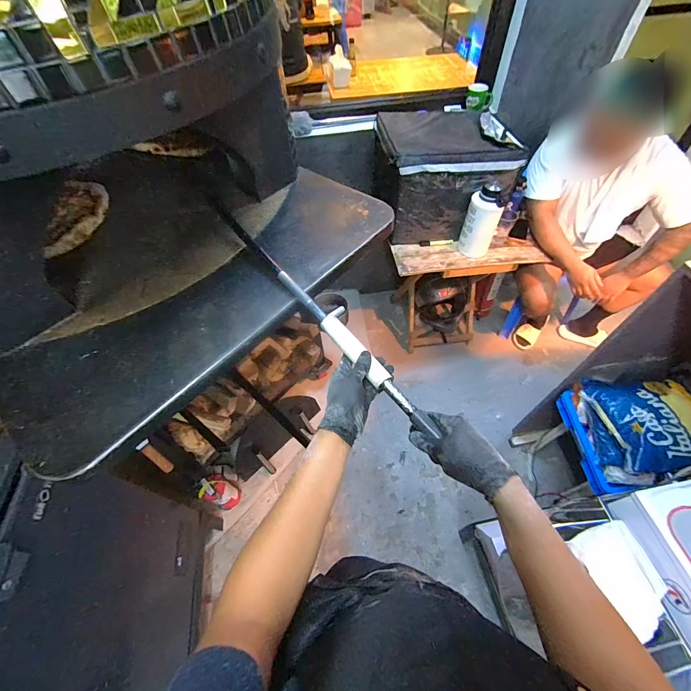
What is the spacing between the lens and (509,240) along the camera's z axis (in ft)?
4.76

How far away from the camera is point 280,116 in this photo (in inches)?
30.70

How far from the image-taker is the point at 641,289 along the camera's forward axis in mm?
1539

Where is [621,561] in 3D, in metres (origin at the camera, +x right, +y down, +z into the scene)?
(0.618, 0.485, 0.729)

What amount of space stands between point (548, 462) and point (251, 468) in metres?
1.44

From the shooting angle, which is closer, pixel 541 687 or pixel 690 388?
pixel 541 687

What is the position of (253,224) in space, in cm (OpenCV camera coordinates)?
(-21.2, -27.4, 77.5)

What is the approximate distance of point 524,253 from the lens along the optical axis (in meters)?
1.41

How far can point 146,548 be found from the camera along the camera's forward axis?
0.93 metres

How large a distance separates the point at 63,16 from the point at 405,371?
1.79 meters

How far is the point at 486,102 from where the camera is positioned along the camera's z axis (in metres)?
1.45

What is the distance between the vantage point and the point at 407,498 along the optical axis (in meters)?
1.47

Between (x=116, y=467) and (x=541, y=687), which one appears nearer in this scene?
(x=541, y=687)

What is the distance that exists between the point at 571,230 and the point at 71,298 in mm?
1759

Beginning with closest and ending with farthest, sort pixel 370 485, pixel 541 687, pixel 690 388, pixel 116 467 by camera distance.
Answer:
pixel 541 687 < pixel 116 467 < pixel 690 388 < pixel 370 485

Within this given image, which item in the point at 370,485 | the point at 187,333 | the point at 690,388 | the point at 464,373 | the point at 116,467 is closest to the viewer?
the point at 187,333

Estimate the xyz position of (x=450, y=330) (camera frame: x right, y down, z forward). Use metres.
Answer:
(0.574, -0.081, 1.835)

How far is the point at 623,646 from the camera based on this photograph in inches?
12.39

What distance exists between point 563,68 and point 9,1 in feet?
6.02

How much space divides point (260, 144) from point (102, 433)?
0.67 m

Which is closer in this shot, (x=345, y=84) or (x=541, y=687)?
(x=541, y=687)

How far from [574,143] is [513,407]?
3.931 ft

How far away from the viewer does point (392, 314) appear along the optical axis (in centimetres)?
212.6
